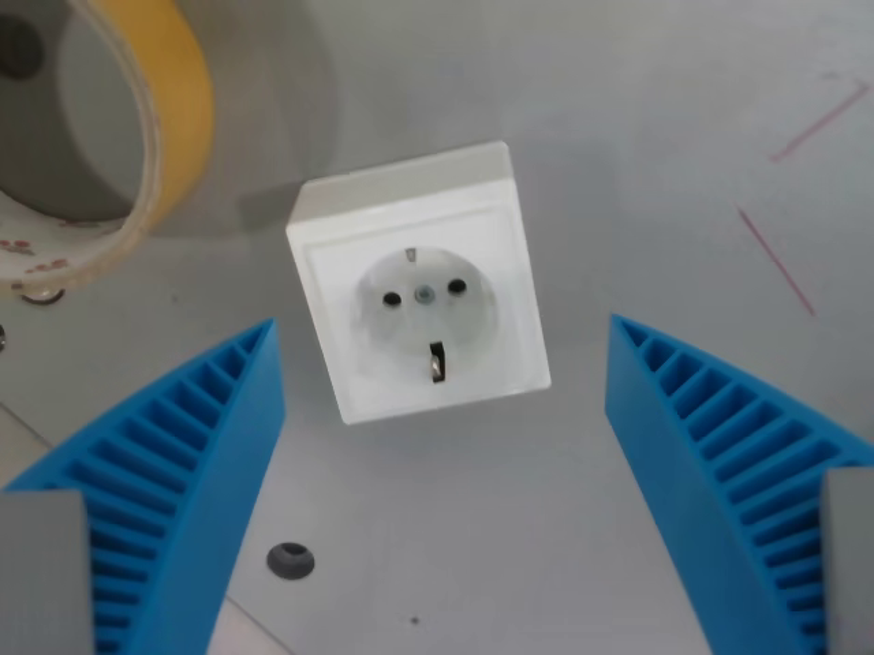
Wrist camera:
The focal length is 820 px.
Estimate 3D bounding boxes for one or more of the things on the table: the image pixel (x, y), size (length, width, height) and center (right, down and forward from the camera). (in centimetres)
- white power socket: [417, 279]; [6.2, 6.0, 4.9]; [-0.4, -1.5, 24.2] cm

